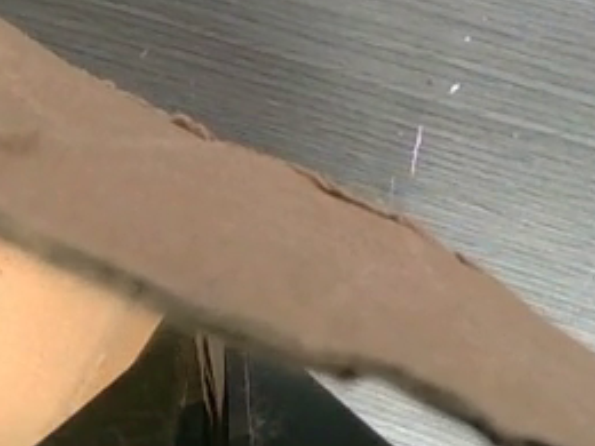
depth at the spot at column 365, row 40	32.0 centimeters
distance from camera to the spot at column 278, row 415	9.2 centimeters
Euclidean distance the spot at column 278, row 415 to the spot at column 406, row 33	24.4 centimeters
the spot at column 548, row 88 ↔ the spot at column 522, row 305 distance	7.5 centimeters
